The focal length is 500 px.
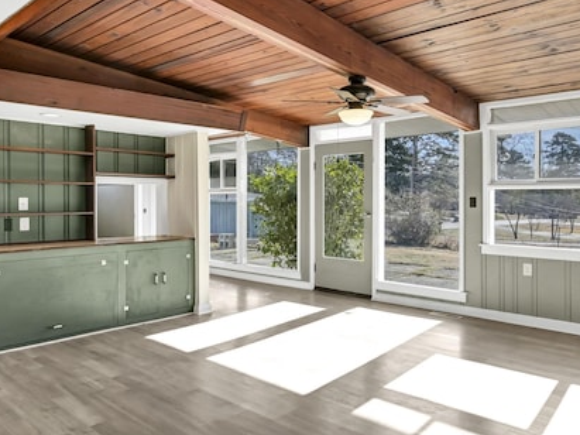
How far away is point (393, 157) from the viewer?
21.5 feet

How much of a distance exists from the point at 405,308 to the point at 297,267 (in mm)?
2073

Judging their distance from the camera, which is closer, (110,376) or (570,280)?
(110,376)

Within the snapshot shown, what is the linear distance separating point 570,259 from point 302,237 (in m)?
3.69

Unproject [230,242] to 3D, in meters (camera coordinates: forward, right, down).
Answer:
(8.63, -1.02, 0.42)

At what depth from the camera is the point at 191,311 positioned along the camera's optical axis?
19.4ft

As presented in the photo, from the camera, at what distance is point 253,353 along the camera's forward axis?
14.3 feet

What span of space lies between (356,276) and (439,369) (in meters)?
3.04

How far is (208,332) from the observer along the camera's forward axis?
5.08 metres

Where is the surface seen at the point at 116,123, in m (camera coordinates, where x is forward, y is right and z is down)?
(5.21, -1.82, -0.99)

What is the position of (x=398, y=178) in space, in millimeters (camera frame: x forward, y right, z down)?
(6487, 1433, -514)

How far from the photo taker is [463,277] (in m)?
5.89

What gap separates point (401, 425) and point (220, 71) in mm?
3366

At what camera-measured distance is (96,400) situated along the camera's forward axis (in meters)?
3.41

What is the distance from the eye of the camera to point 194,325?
5365 mm

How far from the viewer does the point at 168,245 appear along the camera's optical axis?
18.6 feet

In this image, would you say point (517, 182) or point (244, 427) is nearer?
point (244, 427)

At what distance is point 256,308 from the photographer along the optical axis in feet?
20.1

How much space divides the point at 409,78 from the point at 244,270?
16.0ft

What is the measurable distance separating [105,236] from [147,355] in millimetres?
2713

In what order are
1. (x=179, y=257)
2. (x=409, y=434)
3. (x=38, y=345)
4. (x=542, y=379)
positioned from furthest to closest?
(x=179, y=257)
(x=38, y=345)
(x=542, y=379)
(x=409, y=434)

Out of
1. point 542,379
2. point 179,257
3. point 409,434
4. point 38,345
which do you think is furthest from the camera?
point 179,257

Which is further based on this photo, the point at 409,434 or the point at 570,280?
the point at 570,280
